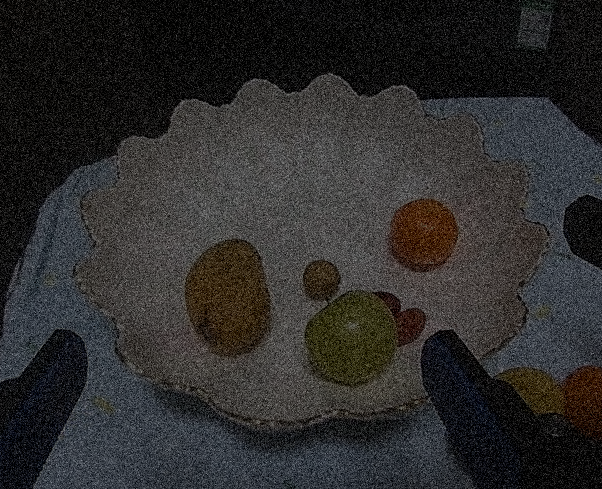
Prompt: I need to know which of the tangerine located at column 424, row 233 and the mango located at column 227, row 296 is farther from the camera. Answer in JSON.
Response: {"value": "tangerine"}

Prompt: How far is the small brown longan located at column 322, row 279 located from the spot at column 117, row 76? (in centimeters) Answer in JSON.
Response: {"value_cm": 54.1}

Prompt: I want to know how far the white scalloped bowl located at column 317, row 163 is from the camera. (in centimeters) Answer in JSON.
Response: {"value_cm": 34.8}

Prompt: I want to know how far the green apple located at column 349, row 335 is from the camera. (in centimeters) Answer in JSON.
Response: {"value_cm": 20.7}

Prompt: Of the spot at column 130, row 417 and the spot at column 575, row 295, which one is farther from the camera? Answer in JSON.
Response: {"value": "spot at column 575, row 295"}

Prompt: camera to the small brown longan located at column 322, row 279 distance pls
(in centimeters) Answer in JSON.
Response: {"value_cm": 26.5}

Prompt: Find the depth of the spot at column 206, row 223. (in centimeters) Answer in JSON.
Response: {"value_cm": 31.5}

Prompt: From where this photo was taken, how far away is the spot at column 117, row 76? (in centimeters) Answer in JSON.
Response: {"value_cm": 61.3}

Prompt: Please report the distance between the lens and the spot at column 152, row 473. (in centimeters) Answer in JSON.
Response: {"value_cm": 19.9}

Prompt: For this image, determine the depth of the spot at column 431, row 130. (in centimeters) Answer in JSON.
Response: {"value_cm": 31.6}

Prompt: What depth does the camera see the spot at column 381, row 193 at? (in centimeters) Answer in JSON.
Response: {"value_cm": 33.7}

